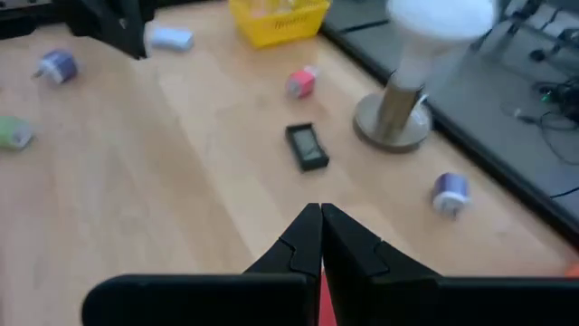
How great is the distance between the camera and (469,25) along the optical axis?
251 mm

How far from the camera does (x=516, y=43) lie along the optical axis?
2386 mm

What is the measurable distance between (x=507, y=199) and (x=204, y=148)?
0.37 meters

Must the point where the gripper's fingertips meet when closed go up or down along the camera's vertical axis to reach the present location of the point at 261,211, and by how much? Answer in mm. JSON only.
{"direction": "down", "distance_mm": 31}

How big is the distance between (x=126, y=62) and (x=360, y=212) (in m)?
0.40

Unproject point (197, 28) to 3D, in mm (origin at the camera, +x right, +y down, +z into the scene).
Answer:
(-166, -242, 520)

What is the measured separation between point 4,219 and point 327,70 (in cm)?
44.0

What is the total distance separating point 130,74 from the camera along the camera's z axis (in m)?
0.42

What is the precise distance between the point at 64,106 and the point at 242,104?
0.22m

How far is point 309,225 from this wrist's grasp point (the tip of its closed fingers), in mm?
26

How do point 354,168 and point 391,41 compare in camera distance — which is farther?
point 391,41

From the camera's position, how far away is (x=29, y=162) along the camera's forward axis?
1.024 feet

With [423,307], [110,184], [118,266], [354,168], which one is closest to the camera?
[423,307]

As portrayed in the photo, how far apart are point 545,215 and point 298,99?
1.078ft

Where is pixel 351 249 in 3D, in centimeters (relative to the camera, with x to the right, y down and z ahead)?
(1.4, 2.0, 6.9)

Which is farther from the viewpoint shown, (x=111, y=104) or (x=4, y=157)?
(x=111, y=104)

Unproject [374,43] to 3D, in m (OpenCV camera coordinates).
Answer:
(0.634, -0.908, 2.183)

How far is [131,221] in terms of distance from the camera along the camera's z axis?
0.928ft

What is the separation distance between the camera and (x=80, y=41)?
0.46 m

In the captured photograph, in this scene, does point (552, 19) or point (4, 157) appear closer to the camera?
point (4, 157)

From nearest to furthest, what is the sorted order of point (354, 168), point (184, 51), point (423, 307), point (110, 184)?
point (423, 307) < point (110, 184) < point (354, 168) < point (184, 51)

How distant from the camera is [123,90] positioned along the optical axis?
0.40 metres

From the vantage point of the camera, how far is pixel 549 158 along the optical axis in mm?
1575

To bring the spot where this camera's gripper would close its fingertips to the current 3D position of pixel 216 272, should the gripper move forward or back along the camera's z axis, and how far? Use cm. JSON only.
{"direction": "forward", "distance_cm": 15.3}

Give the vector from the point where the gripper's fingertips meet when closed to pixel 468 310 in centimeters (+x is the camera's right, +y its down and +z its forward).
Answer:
(1.1, -0.1, -7.4)

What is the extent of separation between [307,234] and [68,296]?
0.860ft

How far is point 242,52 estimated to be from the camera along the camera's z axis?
48.5 centimetres
